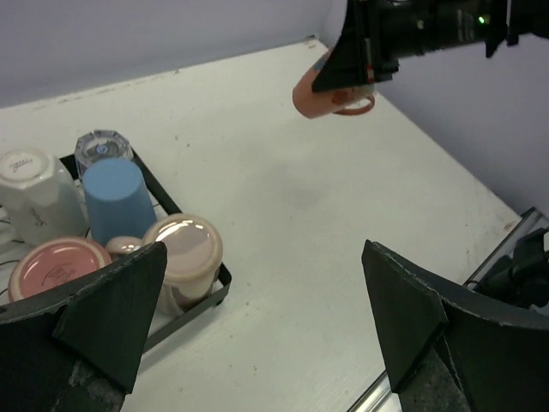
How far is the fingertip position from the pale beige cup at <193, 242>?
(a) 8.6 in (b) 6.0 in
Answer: (a)
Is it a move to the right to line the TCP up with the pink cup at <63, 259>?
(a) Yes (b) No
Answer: (b)
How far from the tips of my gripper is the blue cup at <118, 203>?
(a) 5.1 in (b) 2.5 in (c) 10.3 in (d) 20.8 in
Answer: (c)
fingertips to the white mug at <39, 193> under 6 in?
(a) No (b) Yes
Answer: (a)
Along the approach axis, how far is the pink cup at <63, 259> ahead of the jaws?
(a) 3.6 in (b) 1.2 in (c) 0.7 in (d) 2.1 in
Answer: (a)
